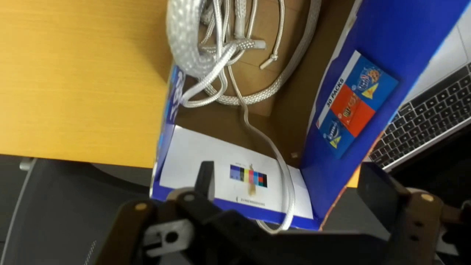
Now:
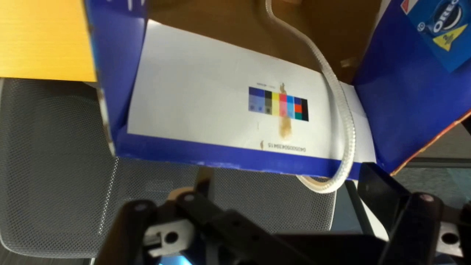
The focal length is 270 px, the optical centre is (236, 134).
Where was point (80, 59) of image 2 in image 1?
[104, 146]
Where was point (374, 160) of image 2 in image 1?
[311, 217]
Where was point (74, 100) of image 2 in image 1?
[85, 179]
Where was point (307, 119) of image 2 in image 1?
[266, 186]
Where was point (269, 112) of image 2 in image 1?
[242, 180]
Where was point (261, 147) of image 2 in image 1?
[236, 200]
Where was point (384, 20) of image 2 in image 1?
[310, 131]
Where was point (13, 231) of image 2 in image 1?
out of view
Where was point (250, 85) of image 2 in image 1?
[231, 163]
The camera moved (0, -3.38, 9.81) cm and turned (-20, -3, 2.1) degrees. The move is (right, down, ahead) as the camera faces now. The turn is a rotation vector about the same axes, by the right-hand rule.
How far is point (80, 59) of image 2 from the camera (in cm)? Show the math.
Match in image 1: (104, 146)
Lens distortion: small
With the camera's turn undone = (104, 146) rotated by (20, 3, -2.1) degrees = (115, 55)
Disparity in x = 115 - 80 = 35 px
Pixels from centre = 115 - 236 = -121 px
Depth = (focal length * move right - pixels from centre * move ahead) / disparity = (270 * 0 - (-121) * 9.81) / 35 = (0 - (-1187.01)) / 35 = 1187.01 / 35 = 33.9 cm
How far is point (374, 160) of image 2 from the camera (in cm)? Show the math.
Match in image 1: (311, 217)
Lens distortion: small
With the camera's turn undone = (311, 217) rotated by (20, 3, -2.1) degrees = (324, 118)
Disparity in x = 324 - 374 = -50 px
Pixels from centre = 324 - 236 = 88 px
Depth = (focal length * move right - pixels from centre * move ahead) / disparity = (270 * 0 - 88 * 9.81) / (-50) = (0 - 863.28) / (-50) = -863.28 / (-50) = 17.3 cm
